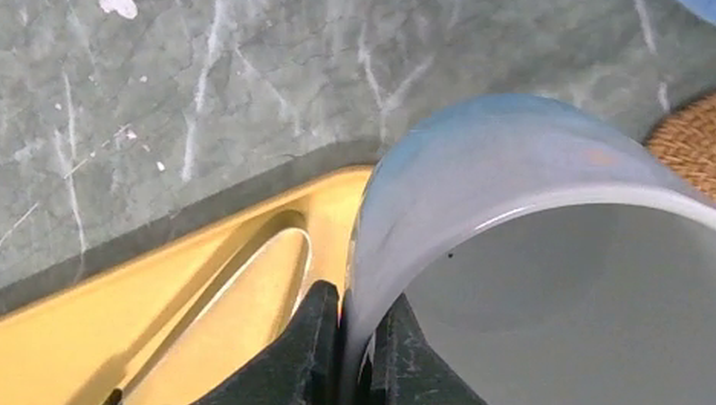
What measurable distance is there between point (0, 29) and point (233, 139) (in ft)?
0.291

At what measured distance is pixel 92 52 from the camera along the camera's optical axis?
0.809 feet

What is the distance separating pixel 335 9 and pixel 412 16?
0.095ft

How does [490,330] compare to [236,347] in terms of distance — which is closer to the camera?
[490,330]

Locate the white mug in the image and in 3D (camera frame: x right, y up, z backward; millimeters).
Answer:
(603, 309), at (65, -28, -172)

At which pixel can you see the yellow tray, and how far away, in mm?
[52, 355], 288 mm

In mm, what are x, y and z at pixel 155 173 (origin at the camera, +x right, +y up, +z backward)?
(-80, 11, -266)

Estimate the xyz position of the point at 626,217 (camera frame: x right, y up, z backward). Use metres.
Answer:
(0.070, -0.004, -0.168)

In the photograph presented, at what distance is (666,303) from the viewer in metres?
0.153

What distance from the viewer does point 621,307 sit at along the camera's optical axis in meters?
0.167

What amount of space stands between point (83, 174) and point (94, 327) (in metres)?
0.068

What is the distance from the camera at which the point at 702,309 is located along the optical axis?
0.142 metres

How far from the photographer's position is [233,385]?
89mm

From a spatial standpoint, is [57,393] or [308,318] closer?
[308,318]

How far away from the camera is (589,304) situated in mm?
176

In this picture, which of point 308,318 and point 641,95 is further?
point 641,95

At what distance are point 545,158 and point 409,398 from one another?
0.055 m

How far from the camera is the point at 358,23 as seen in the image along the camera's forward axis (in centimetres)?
25.1

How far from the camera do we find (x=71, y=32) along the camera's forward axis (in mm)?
243
